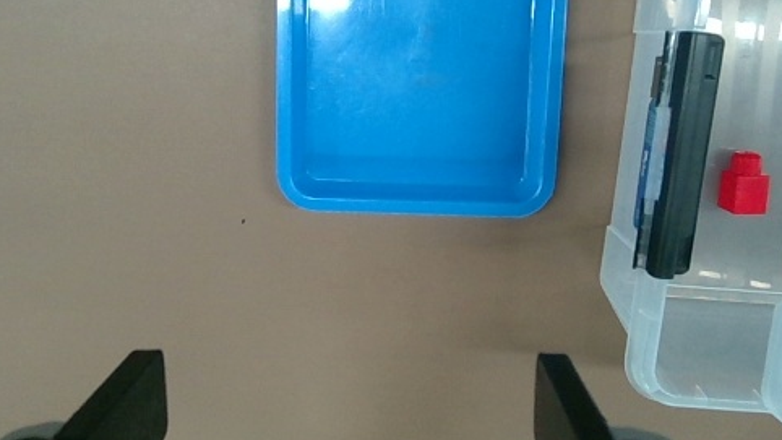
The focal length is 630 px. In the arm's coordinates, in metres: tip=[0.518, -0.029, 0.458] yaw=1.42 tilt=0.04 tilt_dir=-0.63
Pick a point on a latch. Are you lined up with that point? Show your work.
Latch: at (682, 151)
Going straight down, the gripper lands at: (387, 159)
Offset right in the picture ≈ 0.212 m
Offset up in the picture ≈ 0.024 m
Picture right, in the arm's axes = (cos(yaw), sin(yaw)) = (cos(1.42), sin(1.42)) = (0.150, 0.989)
Picture up, in the arm's axes = (-sin(yaw), cos(yaw)) = (-0.989, 0.150)
Move = offset right · picture right + offset up · picture up = 0.212 · (0.150, 0.989) + 0.024 · (-0.989, 0.150) = (0.008, 0.213) m
Target = tip + move = (0.518, -0.029) + (0.008, 0.213) = (0.526, 0.184) m
Length of the move = √(0.008² + 0.213²) = 0.213 m
Lined up (within 0.02 m)? 0.213 ≥ 0.02, so no
